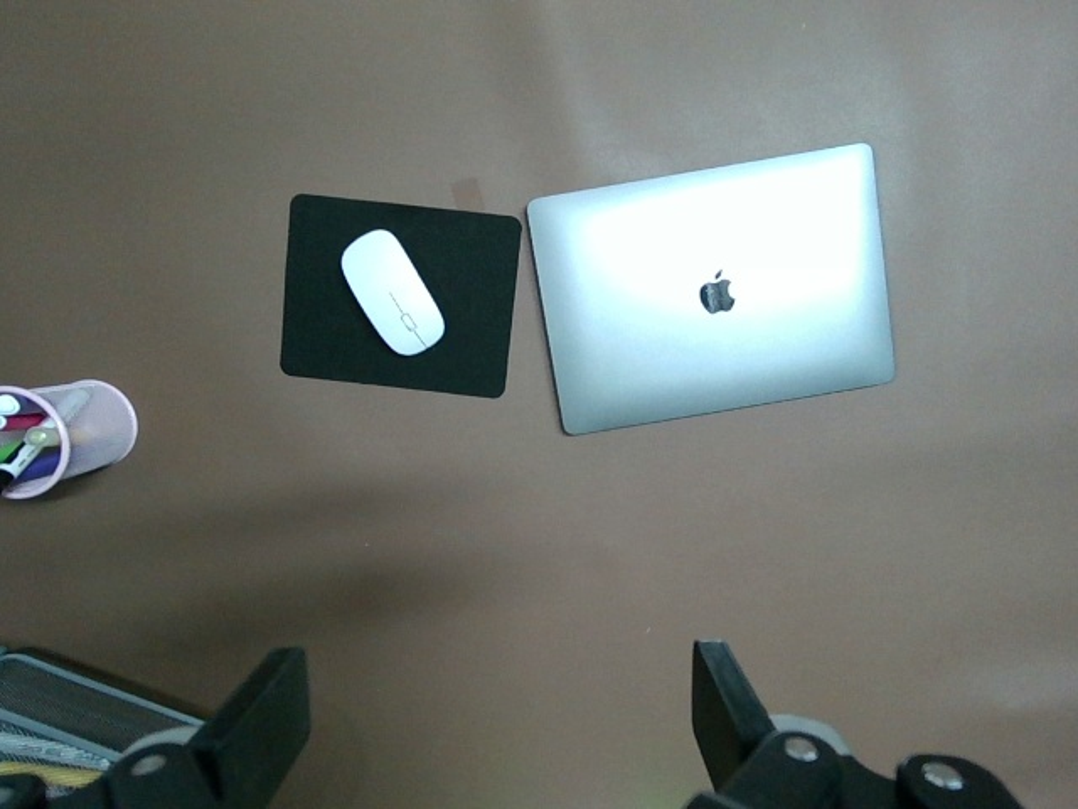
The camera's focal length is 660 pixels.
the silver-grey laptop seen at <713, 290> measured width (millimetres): 209
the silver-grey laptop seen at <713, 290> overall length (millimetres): 304
